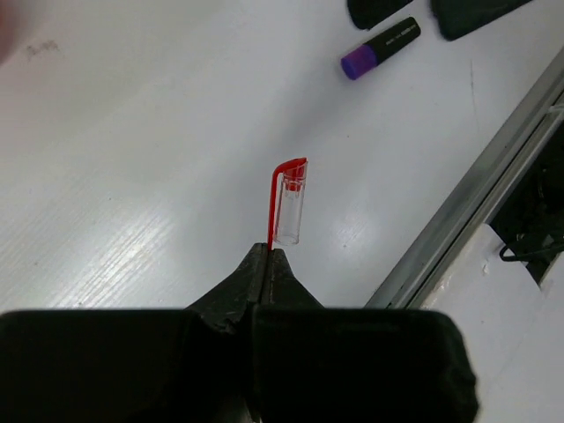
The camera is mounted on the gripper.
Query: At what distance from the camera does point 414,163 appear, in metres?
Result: 0.391 m
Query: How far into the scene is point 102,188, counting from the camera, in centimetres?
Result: 30.1 cm
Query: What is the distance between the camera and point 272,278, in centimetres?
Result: 10.3 cm
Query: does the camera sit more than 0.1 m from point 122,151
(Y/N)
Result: Y
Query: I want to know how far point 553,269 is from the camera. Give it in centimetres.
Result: 44.9 cm
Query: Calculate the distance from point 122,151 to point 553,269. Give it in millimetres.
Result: 534 mm
